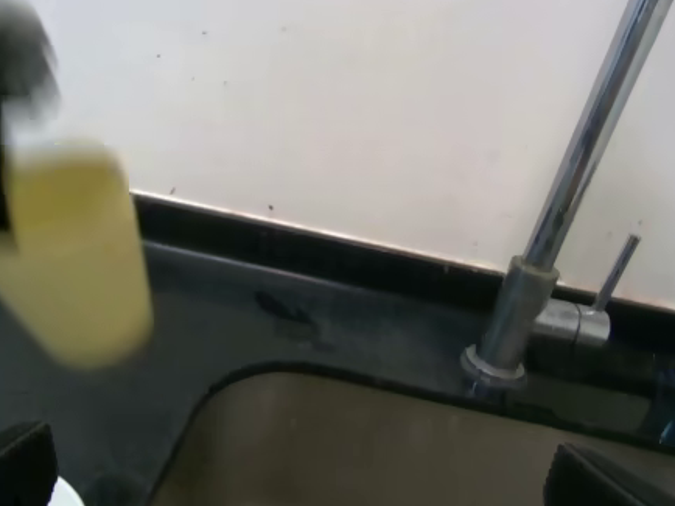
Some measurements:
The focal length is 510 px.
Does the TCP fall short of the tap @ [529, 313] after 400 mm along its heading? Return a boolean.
false

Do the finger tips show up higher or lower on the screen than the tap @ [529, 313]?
lower

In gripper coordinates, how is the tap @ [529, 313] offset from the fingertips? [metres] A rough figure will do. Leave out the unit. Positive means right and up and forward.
0.17, -0.13, 0.26

